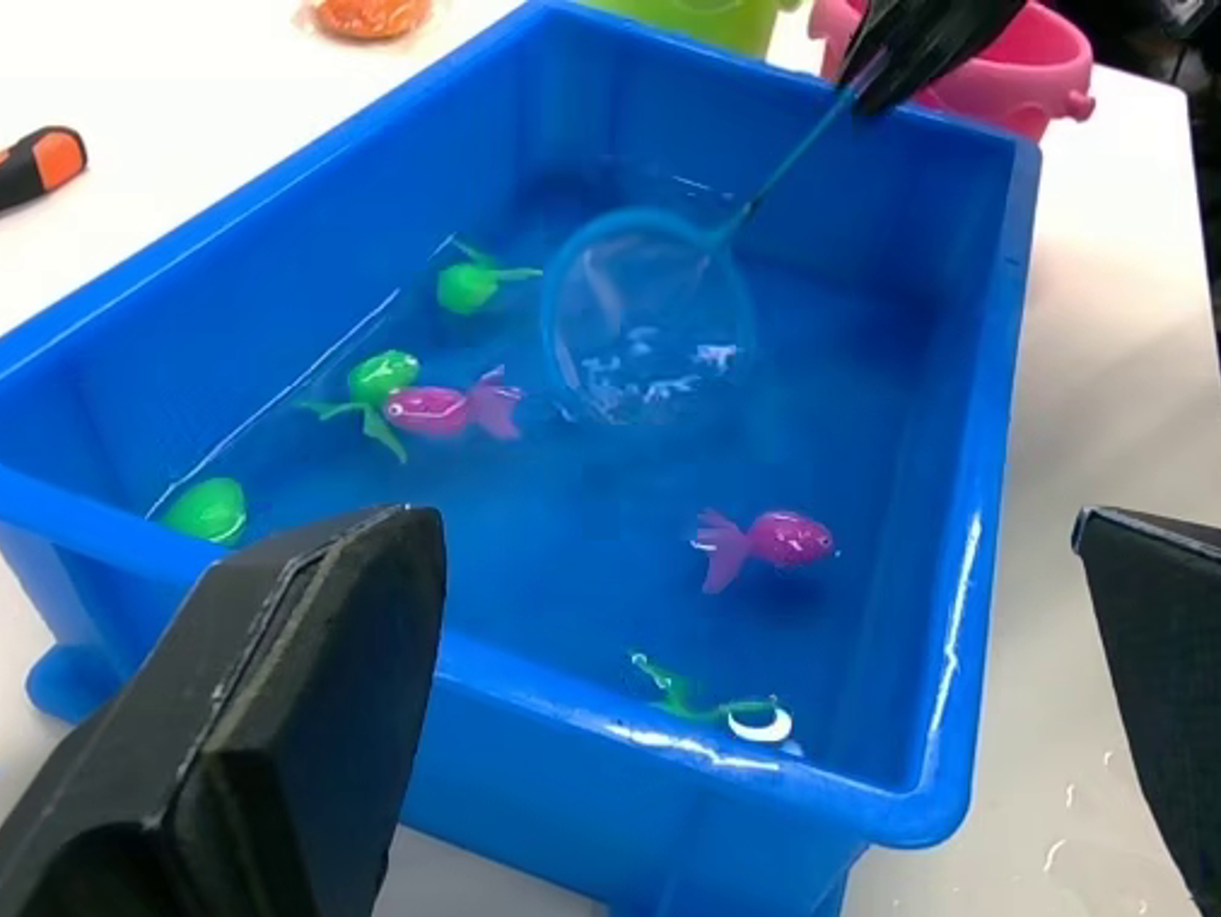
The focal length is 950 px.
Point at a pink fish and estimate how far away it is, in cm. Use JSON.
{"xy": [433, 411], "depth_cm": 26.8}
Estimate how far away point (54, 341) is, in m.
0.183
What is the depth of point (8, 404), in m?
0.178
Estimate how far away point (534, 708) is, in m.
0.146
